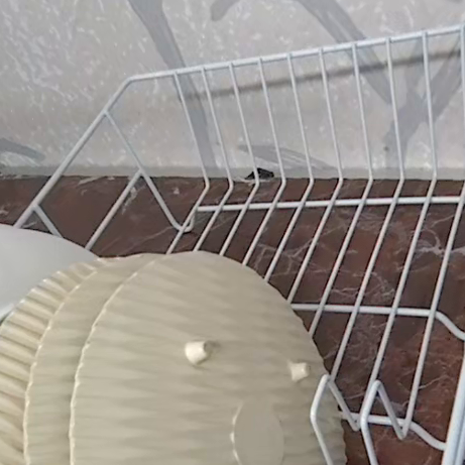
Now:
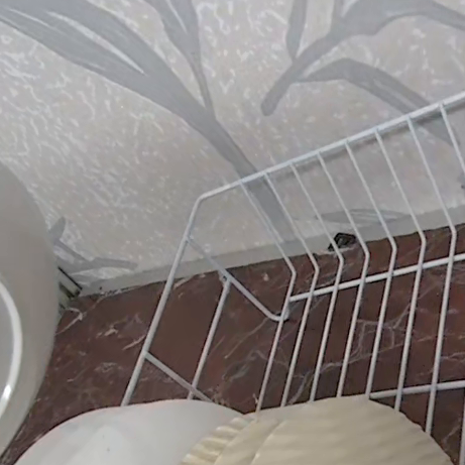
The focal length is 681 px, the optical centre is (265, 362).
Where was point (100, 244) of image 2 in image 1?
[9, 123]
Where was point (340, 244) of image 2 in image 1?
[260, 176]
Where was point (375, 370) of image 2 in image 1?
hidden
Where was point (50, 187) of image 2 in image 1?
out of view
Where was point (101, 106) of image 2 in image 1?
out of view
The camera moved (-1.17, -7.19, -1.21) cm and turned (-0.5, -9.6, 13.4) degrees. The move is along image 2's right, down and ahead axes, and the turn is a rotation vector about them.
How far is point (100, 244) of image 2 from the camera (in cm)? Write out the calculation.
Same point in image 1: (9, 123)
Lens distortion: small, but non-square pixels can throw off triangulation
Depth ≈ 87.1 cm
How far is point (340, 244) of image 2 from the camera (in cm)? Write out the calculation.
Same point in image 1: (260, 176)
Lens distortion: small, but non-square pixels can throw off triangulation
Depth ≈ 67.5 cm
